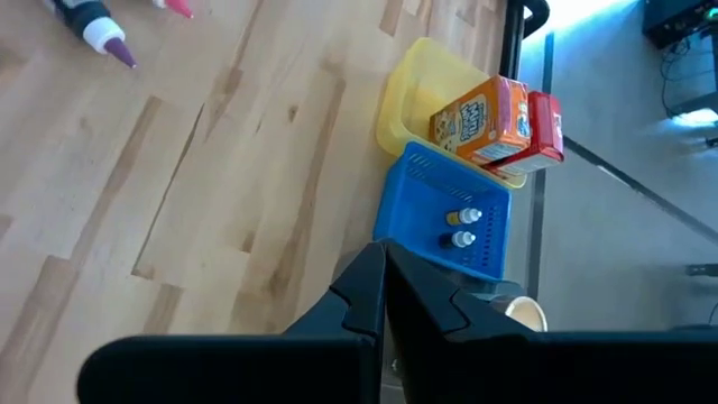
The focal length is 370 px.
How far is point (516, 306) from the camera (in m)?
0.326
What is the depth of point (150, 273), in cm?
30.5
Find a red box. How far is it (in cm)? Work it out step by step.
Pixel: (546, 126)
Edges: (517, 172), (559, 104)
Size in the image = sqrt((559 - 517)^2 + (172 - 104)^2) = 80 px
Real size: about 8.3 cm
Depth = focal length * real size / size in the image = 370 * 8.3 / 80 = 38.4 cm
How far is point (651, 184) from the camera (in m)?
2.384
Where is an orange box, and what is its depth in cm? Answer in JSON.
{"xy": [481, 117], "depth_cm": 38.1}
